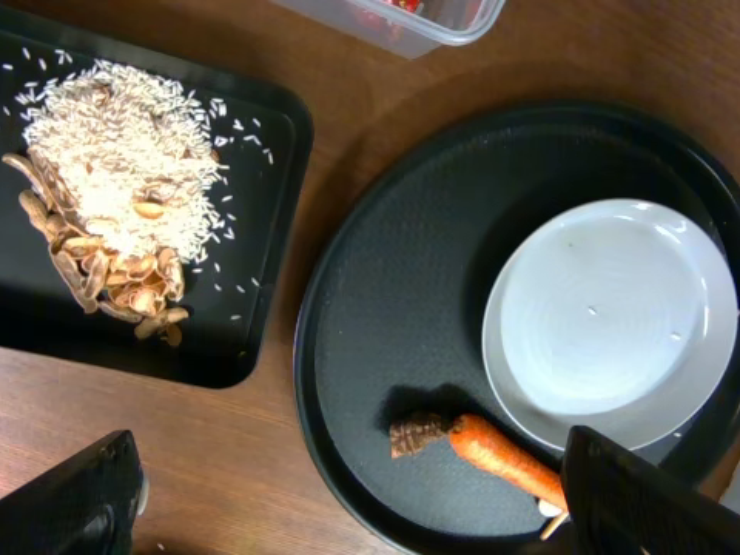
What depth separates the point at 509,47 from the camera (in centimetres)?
33.5

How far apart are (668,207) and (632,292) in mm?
67

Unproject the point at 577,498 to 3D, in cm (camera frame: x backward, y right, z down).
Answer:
(-9.1, 3.8, 4.0)

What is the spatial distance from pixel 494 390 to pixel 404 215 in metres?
0.144

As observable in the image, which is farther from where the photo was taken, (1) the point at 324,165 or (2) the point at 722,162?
(2) the point at 722,162

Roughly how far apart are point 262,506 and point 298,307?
159 millimetres

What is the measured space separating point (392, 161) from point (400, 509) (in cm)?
26.7

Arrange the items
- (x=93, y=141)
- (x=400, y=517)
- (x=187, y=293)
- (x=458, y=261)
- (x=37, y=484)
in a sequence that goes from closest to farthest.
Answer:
(x=37, y=484) → (x=93, y=141) → (x=187, y=293) → (x=458, y=261) → (x=400, y=517)

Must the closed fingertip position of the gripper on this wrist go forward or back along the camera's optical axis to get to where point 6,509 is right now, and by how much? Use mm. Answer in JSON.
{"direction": "back", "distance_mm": 32}

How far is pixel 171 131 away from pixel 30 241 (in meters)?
0.115

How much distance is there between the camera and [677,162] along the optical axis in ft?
1.181

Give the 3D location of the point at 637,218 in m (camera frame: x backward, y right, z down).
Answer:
(-0.359, 0.190, -0.042)

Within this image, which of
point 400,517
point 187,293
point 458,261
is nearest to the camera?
point 187,293

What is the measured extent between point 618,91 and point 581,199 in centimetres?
7.8

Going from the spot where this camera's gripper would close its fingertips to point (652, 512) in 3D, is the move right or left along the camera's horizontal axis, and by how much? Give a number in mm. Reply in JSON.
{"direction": "right", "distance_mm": 43}

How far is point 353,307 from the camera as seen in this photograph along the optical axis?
35.3 centimetres

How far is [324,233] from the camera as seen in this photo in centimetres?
34.1

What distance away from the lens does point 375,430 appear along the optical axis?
1.234 ft

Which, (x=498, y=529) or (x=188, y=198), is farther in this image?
(x=498, y=529)

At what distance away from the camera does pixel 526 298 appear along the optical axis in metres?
0.365

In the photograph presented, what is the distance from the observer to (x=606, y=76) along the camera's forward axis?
0.349 m

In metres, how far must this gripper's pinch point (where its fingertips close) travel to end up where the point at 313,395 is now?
0.270

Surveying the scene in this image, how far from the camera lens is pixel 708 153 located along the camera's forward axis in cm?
35.3

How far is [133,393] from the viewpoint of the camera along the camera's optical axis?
34.4cm

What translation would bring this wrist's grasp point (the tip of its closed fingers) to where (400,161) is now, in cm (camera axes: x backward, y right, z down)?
(-22.9, 2.3, -10.9)

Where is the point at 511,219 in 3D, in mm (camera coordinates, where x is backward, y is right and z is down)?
(-357, 100, -41)

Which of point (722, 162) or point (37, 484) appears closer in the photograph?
point (37, 484)
